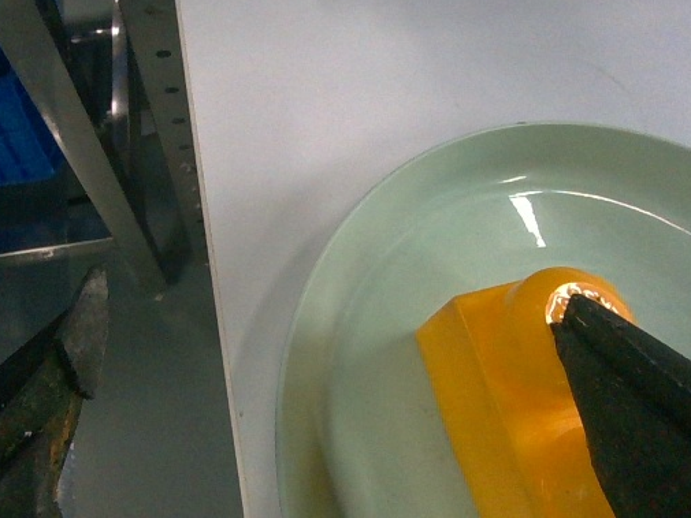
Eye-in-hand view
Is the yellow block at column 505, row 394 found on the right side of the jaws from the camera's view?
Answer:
yes
